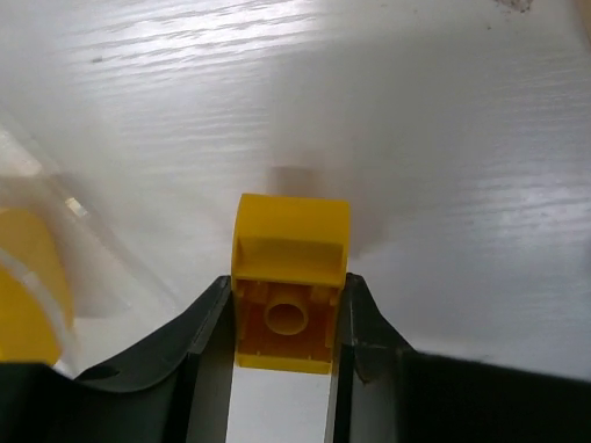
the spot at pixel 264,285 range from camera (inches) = 5
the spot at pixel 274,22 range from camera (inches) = 5
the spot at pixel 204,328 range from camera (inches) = 4
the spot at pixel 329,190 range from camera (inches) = 6
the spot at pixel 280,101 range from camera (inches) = 5
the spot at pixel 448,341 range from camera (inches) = 7
